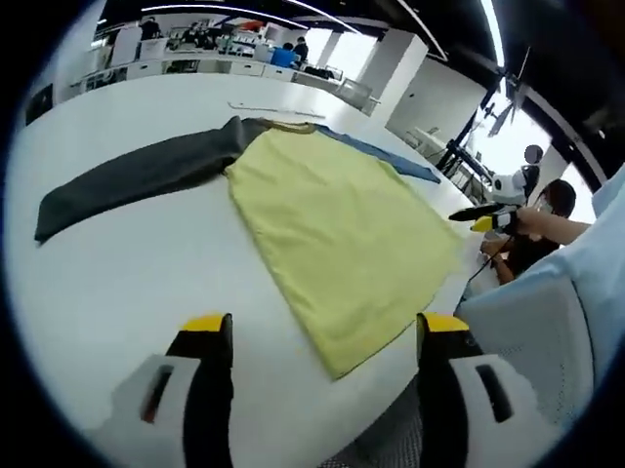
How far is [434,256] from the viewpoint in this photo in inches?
10.79

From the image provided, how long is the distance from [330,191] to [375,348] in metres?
0.20

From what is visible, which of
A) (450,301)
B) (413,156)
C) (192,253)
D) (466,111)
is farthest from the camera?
(466,111)

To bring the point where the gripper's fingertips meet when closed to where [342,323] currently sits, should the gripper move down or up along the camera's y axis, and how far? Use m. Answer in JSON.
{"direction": "down", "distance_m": 0.027}

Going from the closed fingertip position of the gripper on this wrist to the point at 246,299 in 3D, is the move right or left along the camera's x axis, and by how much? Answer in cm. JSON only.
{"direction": "left", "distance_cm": 5.4}

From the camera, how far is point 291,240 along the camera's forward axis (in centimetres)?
19.5

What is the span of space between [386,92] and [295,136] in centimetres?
435.7

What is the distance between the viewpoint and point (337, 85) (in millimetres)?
2514

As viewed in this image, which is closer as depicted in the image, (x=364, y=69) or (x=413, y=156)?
(x=413, y=156)

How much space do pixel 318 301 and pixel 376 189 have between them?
0.24m

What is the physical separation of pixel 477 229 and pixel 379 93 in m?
4.42

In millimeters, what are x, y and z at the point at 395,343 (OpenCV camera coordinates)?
(66, 104, 157)

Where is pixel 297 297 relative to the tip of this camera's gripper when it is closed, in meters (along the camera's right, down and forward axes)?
(-0.018, 0.005, 0.033)

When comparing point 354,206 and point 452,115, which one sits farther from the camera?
point 452,115

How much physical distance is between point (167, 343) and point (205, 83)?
780 millimetres

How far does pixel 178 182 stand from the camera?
0.18 metres

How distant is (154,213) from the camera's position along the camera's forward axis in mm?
149

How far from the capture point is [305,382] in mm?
112

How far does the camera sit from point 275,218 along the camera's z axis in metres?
0.20

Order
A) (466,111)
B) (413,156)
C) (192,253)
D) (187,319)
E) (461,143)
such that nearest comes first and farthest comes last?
1. (187,319)
2. (192,253)
3. (413,156)
4. (461,143)
5. (466,111)

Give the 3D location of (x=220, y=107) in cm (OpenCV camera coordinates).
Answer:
(-23.2, -27.5, 36.6)

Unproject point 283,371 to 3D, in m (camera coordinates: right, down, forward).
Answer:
(-0.026, 0.097, 0.113)

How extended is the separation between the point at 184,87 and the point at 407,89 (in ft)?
17.68

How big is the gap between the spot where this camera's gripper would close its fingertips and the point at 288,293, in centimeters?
4.1

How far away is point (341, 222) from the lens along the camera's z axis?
242 millimetres

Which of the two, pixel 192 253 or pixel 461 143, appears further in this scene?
pixel 461 143

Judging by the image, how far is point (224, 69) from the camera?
5.370ft
